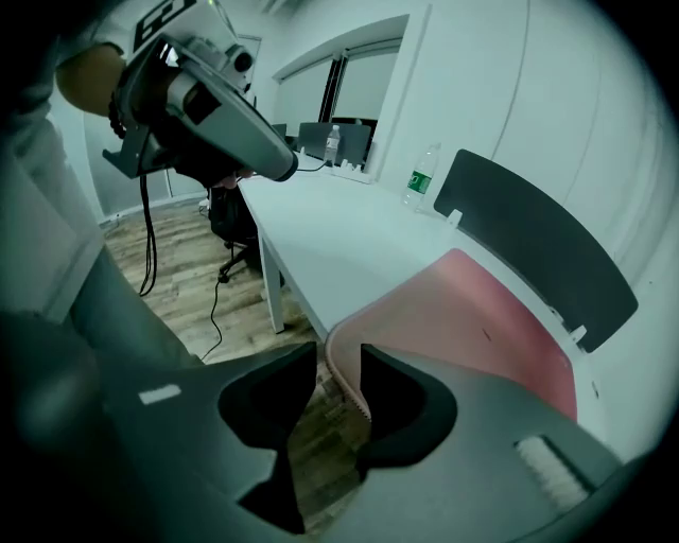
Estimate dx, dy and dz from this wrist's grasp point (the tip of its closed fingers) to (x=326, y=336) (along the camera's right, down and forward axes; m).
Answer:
(-0.005, 0.009, 0.029)

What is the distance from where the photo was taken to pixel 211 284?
0.971 meters

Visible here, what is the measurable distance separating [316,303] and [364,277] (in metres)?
0.071

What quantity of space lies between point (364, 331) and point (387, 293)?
0.199ft

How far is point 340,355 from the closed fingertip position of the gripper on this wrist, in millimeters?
21

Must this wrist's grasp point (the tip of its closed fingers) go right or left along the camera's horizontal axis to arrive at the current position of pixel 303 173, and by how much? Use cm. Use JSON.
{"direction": "left", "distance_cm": 13.1}

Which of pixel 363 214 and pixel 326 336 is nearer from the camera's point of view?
pixel 326 336

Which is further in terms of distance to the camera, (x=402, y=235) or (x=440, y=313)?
(x=402, y=235)

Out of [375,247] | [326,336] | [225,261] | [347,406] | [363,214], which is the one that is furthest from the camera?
[225,261]

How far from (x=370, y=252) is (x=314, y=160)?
978 millimetres

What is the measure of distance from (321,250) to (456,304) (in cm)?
20.0

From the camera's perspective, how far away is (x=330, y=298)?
15.7cm

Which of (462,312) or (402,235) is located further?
(402,235)

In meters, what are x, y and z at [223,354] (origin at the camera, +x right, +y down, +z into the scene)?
(-0.628, 0.471, 0.685)

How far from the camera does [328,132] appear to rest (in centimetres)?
83.1

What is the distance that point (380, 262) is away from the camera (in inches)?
8.77

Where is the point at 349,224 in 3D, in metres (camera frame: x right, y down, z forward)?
(0.018, -0.081, 0.292)

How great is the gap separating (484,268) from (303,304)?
15.86 inches

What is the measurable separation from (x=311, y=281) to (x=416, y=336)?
0.399 feet

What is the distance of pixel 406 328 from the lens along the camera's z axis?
148 mm

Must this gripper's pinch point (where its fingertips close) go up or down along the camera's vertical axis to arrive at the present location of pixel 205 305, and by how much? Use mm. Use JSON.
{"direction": "down", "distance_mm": 199}

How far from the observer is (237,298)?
947 millimetres

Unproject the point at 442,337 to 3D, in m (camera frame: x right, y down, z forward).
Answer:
(0.110, 0.076, 0.146)

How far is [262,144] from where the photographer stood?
0.250 feet

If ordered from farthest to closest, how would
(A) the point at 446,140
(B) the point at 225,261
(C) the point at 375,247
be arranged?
(B) the point at 225,261
(A) the point at 446,140
(C) the point at 375,247

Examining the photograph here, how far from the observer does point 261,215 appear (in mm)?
250

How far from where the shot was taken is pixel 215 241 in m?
1.307
